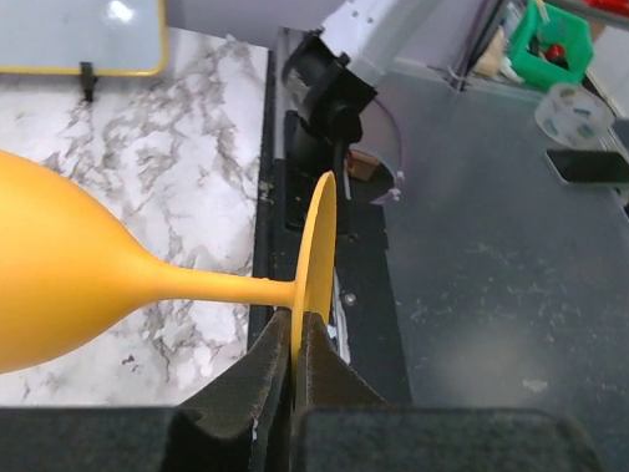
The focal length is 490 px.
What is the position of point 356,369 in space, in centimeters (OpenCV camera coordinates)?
(3.7, 11.8, 42.6)

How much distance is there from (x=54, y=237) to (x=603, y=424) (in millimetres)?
506

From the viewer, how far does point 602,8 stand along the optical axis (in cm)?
120.4

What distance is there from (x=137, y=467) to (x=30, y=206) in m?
0.133

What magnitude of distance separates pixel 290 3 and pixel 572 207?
1.663 feet

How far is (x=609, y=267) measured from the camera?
1.996 feet

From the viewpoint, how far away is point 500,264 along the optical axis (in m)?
0.560

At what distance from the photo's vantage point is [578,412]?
456mm

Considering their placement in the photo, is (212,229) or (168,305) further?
(212,229)

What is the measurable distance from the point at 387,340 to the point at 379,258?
9.8cm

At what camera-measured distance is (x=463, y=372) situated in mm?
452

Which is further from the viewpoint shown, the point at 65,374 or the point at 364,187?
the point at 364,187

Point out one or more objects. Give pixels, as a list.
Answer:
- thin foot disc (318, 250)

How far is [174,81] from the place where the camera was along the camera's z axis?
63.3cm

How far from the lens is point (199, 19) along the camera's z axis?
758 mm

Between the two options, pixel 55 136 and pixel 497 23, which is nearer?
pixel 55 136

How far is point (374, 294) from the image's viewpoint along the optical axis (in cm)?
48.6

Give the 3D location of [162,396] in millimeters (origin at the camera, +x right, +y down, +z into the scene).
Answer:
(-117, 124, 371)
